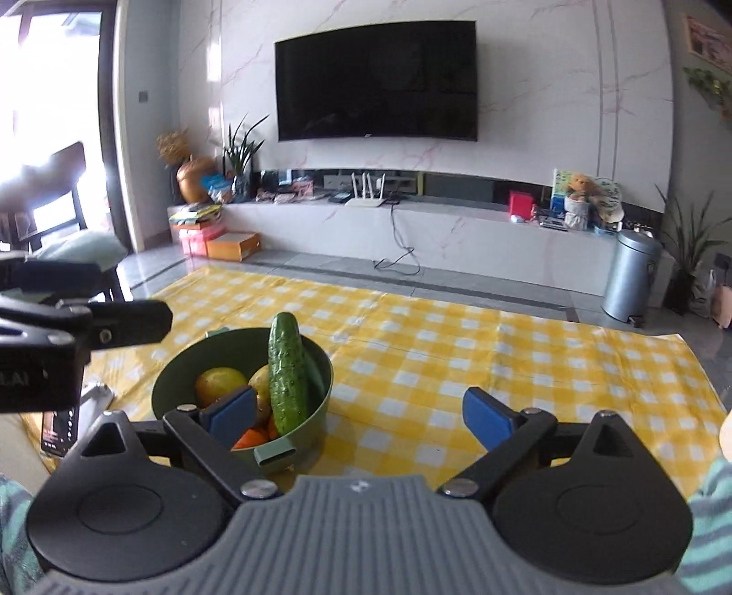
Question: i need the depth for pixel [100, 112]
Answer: 1.77 m

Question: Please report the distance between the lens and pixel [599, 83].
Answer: 1.22 m

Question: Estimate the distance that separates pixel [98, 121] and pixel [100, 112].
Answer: 0.08 m

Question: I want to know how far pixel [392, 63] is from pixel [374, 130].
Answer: 0.42 m

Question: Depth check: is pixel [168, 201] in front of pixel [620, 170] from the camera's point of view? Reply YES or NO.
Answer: NO

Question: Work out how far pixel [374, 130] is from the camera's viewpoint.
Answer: 1.76 m

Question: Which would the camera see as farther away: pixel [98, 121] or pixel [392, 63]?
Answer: pixel [98, 121]

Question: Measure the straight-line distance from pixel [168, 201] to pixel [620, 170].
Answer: 3.31 m

